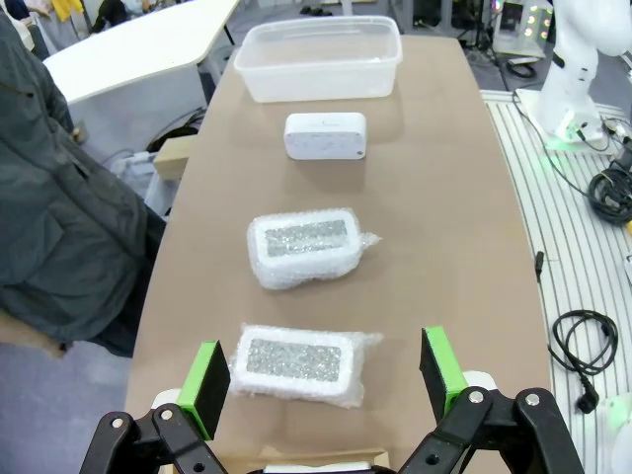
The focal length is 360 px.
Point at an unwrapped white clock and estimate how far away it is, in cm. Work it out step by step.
Location: (325, 136)
Opposite edges: (283, 136), (365, 136)
Size in pixels = 365 − 283 = 82 px
Physical size ≈ 13.3 cm
Depth = focal length × physical size ÷ size in pixels = 360 × 13.3 ÷ 82 = 58.4 cm
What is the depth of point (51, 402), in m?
1.379
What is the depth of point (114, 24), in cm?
307.6
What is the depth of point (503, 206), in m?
0.529
